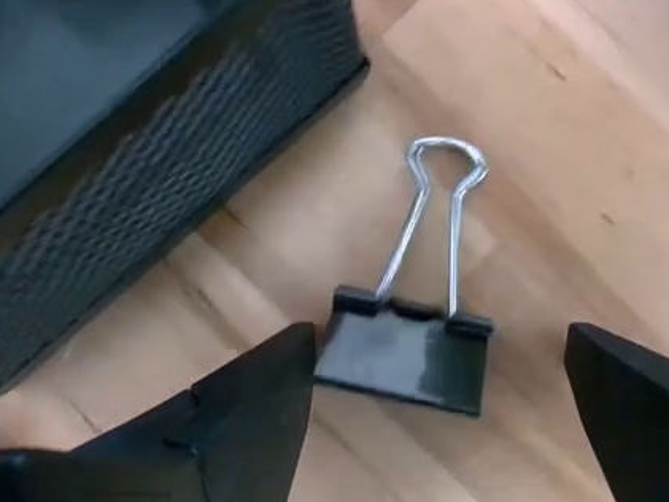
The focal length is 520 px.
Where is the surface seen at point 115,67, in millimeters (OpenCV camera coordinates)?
(-48, -41, 121)

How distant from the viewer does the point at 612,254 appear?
0.352 feet

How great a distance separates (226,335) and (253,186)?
34 mm

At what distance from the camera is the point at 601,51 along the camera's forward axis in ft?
0.359

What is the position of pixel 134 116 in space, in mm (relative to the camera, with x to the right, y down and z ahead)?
(-26, -18, 71)

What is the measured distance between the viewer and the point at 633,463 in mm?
76

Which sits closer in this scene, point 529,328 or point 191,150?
point 191,150

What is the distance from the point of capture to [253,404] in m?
0.073

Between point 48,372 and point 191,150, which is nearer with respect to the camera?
point 191,150

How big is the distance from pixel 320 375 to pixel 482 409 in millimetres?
36

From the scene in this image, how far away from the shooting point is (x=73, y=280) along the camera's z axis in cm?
9.6

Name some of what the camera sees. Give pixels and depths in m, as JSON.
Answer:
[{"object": "black binder clip", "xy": [406, 355], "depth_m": 0.106}]

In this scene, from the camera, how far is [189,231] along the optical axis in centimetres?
11.4

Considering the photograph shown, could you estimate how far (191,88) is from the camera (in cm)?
7.5

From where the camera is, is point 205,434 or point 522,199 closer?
point 205,434

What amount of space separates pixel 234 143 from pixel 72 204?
0.030m

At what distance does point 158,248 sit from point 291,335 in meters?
0.035

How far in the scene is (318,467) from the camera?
4.47 inches
